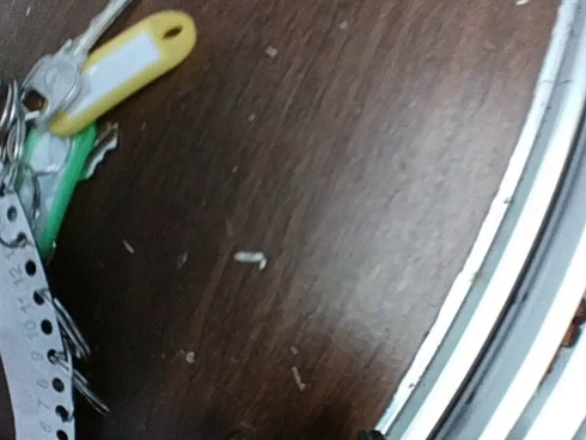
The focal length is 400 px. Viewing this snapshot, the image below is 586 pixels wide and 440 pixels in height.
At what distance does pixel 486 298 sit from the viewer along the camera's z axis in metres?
0.103

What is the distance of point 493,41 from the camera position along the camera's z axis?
0.103m

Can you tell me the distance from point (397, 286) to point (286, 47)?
7.0 cm

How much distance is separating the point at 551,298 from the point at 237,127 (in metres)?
0.104

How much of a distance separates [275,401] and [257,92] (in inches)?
3.24

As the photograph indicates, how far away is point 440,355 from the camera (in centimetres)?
10.2

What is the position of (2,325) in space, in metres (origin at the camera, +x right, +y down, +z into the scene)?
(-0.083, 0.029, 0.091)

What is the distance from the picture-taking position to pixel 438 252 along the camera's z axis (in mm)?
102

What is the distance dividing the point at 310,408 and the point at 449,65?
103 mm

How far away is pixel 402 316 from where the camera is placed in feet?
0.335

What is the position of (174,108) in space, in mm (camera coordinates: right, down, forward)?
(-32, -30, 102)

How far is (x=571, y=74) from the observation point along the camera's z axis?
104 mm

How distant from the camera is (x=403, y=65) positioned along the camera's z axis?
0.336 ft

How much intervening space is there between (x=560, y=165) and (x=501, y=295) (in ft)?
0.146

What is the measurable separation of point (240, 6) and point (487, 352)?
0.121m

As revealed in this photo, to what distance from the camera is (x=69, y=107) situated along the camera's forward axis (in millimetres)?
96

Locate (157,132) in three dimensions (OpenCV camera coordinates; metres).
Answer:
(-0.036, -0.024, 0.101)

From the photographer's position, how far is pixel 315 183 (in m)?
0.102
